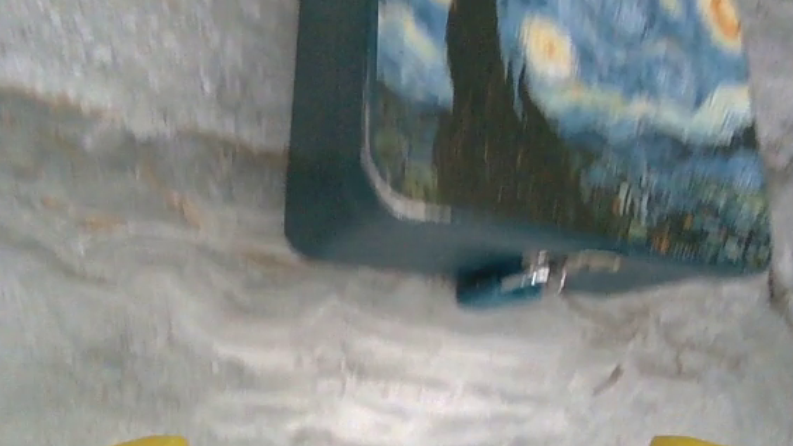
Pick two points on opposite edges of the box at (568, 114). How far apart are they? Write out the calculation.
True size ≈ 18.2 cm
Edge pixels: (293, 114), (752, 114)
Apparent size = 752 - 293 = 459 px
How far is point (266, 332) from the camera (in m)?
0.186
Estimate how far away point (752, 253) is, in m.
0.204
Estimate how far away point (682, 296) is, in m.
0.296
